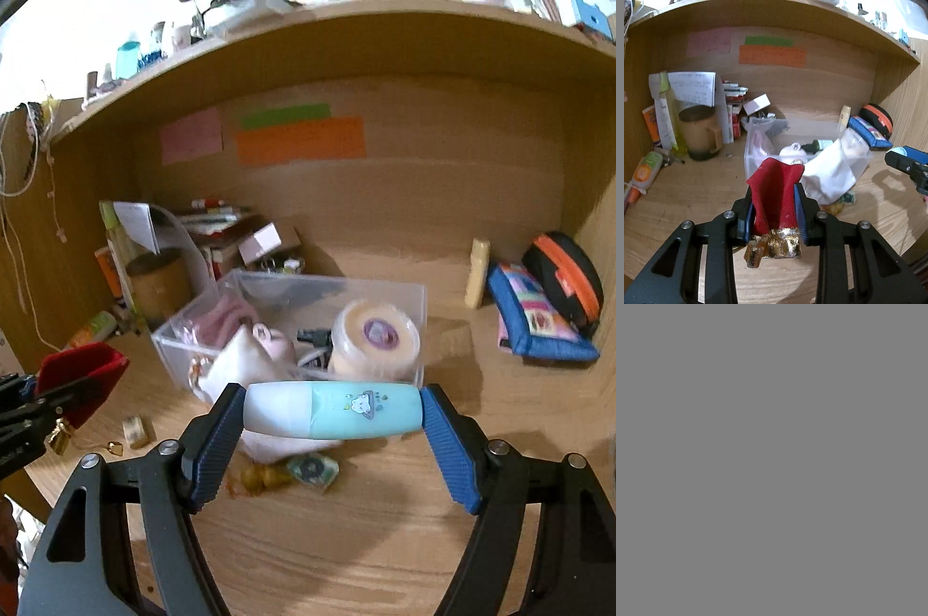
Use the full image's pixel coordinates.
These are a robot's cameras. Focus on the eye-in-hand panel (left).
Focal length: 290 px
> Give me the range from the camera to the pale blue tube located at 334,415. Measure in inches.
approx. 4.1 inches
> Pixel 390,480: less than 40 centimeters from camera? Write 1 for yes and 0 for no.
1
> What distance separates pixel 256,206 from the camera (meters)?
approx. 0.473 meters
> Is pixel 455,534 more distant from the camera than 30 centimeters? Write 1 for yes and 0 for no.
0
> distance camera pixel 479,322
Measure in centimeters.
approx. 35.7 centimeters
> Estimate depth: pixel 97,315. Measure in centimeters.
approx. 43.1 centimeters
